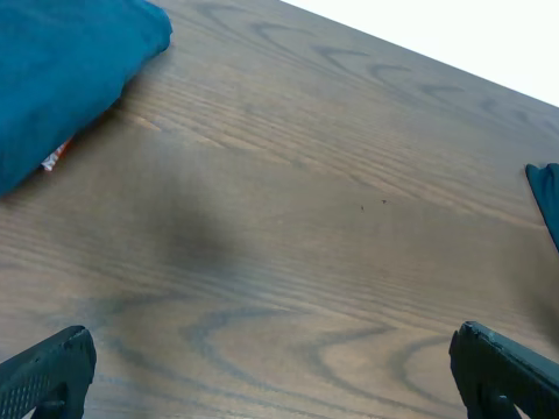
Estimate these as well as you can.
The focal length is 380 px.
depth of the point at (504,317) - 471 millimeters
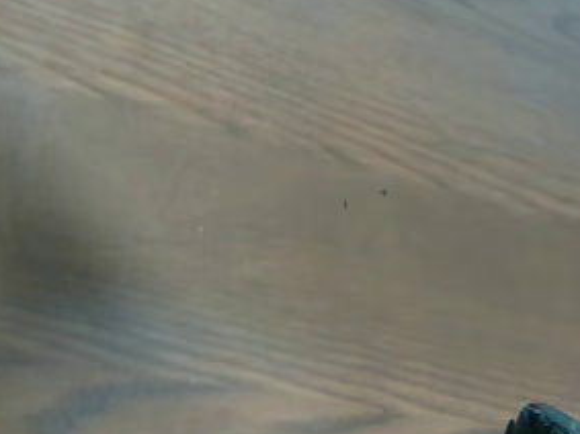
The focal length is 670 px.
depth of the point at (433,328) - 468 millimeters
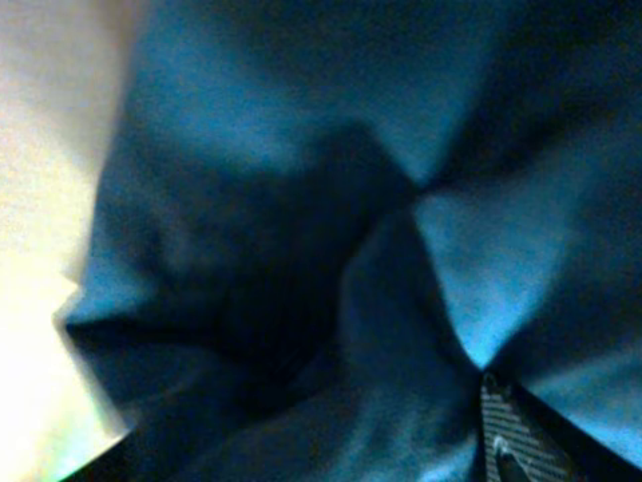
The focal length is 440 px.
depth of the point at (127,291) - 101 millimeters
